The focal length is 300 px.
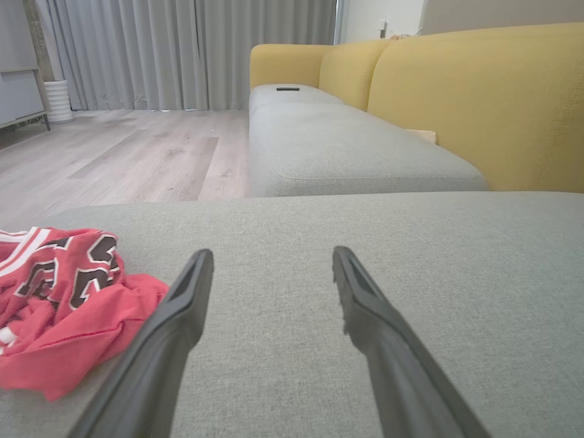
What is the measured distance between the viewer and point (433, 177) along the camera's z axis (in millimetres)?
736

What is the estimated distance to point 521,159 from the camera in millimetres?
744

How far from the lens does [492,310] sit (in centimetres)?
27.1

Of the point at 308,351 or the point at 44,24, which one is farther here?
the point at 44,24

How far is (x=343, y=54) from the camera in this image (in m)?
2.094

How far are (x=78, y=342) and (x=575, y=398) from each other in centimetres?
34.3

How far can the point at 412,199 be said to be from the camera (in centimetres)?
49.6

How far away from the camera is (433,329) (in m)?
0.250

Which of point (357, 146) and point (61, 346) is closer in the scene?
point (61, 346)

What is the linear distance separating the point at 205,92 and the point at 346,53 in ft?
6.911

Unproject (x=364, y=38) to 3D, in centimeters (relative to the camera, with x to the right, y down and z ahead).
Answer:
(59.6, -149.5, 256.4)

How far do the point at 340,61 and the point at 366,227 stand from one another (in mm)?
2075

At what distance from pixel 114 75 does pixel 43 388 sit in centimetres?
409.4

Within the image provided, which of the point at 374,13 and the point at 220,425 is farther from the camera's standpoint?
the point at 374,13

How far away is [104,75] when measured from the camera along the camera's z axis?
3.330 m

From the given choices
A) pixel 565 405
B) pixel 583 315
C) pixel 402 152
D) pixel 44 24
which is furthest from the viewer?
pixel 44 24

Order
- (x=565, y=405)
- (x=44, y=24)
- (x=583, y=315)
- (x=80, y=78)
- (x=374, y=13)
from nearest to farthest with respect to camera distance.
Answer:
(x=565, y=405), (x=583, y=315), (x=374, y=13), (x=44, y=24), (x=80, y=78)

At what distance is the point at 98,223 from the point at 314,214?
299 mm

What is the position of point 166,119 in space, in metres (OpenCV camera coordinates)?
(-1.275, -1.009, 3.017)

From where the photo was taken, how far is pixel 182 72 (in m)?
3.434

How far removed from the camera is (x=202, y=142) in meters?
2.256

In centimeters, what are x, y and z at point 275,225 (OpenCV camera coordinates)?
(-2.2, 0.8, 39.2)

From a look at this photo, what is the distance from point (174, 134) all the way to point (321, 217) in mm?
2415
